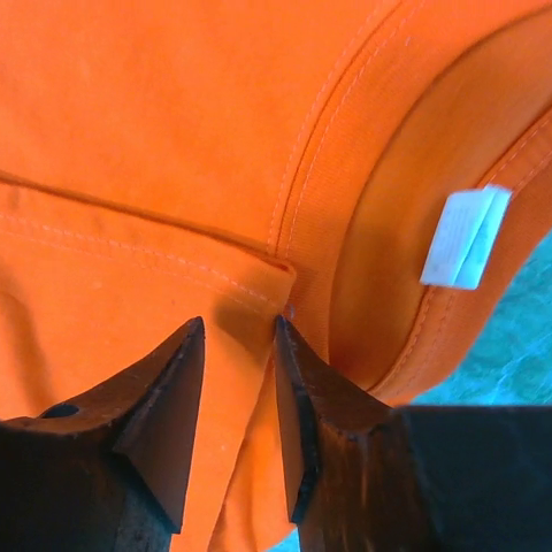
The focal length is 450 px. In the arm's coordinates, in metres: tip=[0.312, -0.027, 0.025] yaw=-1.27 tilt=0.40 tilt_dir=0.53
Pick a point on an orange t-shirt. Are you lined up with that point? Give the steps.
Orange t-shirt: at (108, 171)
Where the gripper would land: (241, 313)
Error right in the image ≈ -0.042 m
Error up in the image ≈ 0.048 m
Image right, in the arm's axes = (cos(yaw), sin(yaw)) = (cos(-1.27), sin(-1.27)) = (0.296, -0.955)
Image up, in the arm's axes = (-sin(yaw), cos(yaw)) = (0.955, 0.296)
Move = error right × image right + error up × image up = -0.042 × (0.296, -0.955) + 0.048 × (0.955, 0.296) = (0.033, 0.054) m
Target = tip + move = (0.312, -0.027) + (0.033, 0.054) = (0.345, 0.027) m
Length of the move = √(0.033² + 0.054²) = 0.063 m
Lined up (within 0.02 m)? 0.063 ≥ 0.02, so no
